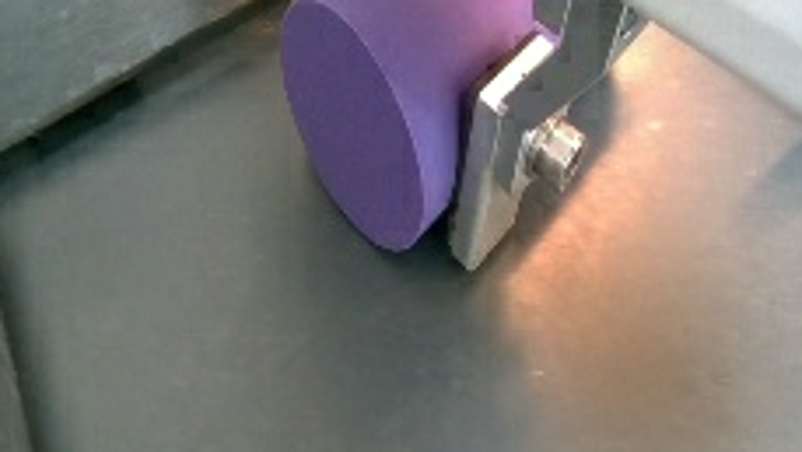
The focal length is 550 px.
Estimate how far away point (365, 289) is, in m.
0.140
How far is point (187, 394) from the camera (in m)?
0.129
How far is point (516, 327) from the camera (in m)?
0.132
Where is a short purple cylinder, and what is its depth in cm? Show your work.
Position in the image: (379, 61)
Opposite edges: (293, 11), (464, 91)
Apparent size = sqrt((464 - 293)^2 + (91 - 11)^2) = 189 px
Real size ≈ 4.1 cm
Distance from the camera = focal length * real size / apparent size = 550 * 4.1 / 189 = 11.9 cm
